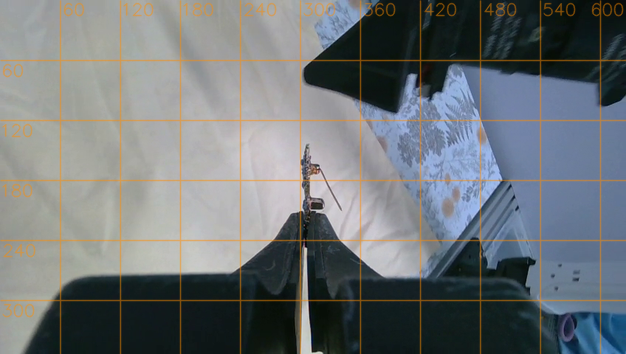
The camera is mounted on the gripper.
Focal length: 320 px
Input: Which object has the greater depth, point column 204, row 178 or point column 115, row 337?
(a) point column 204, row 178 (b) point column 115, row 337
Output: a
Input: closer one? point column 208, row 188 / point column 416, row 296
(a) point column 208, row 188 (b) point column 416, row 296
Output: b
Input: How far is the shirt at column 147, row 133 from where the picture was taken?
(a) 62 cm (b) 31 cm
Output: b
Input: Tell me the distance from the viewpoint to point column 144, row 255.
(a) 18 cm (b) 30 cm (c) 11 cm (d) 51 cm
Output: b
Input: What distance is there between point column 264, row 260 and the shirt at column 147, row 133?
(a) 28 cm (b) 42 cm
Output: a
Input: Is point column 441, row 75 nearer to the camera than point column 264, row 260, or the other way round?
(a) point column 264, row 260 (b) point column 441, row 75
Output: a
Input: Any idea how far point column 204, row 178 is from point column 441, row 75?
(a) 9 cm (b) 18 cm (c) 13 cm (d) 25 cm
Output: d
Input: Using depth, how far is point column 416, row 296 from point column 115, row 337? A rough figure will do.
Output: 3 cm
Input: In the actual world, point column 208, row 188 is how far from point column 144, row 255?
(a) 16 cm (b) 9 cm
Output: b
